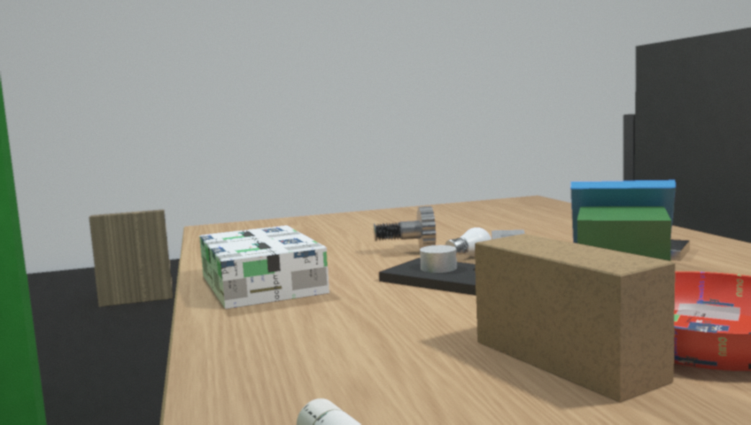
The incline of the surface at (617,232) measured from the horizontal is 90°.
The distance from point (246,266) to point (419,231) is 8.7 in.
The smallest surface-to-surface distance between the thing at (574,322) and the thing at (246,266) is 6.7 in.
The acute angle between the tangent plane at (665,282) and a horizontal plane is 90°.
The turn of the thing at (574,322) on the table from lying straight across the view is 60°.
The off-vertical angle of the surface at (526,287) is 0°.
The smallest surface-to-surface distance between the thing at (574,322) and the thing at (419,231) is 9.6 in.
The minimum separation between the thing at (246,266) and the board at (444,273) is 2.0 in.
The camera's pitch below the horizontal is 9°.
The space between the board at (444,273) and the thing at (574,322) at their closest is 3.3 in.
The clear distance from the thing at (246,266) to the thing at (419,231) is 3.4 in.
